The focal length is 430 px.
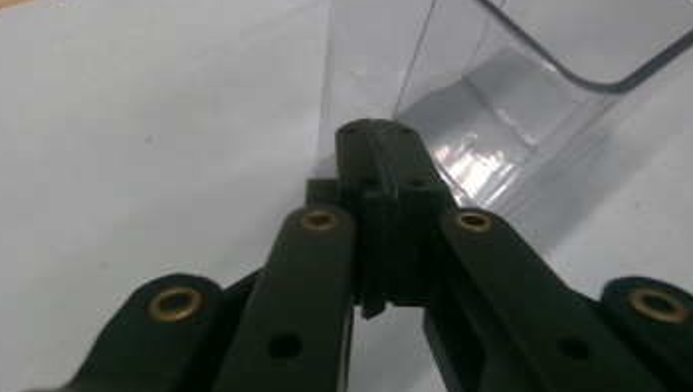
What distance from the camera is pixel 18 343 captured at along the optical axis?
124 millimetres

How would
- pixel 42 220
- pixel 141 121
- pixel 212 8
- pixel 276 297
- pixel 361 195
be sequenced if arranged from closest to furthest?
pixel 276 297, pixel 361 195, pixel 42 220, pixel 141 121, pixel 212 8

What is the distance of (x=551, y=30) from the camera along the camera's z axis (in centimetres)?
22.3

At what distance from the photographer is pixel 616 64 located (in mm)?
218

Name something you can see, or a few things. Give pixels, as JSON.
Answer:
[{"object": "clear box", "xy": [519, 70]}]

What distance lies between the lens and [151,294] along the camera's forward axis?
65mm

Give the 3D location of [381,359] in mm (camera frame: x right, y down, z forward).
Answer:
(11, 51, 134)

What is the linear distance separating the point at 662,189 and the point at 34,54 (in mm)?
263

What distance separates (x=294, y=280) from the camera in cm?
6.6

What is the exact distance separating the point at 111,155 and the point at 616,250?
19.1 centimetres

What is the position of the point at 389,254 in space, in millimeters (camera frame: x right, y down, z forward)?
(9, 12, 90)

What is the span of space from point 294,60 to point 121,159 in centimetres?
8.1

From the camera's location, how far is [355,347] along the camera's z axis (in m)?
0.135

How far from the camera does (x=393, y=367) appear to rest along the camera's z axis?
0.438 feet

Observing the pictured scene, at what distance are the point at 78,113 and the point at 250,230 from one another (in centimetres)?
8.2

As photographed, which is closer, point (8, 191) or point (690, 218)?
point (8, 191)

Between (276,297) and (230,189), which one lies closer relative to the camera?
(276,297)

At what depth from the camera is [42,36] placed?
0.176 m
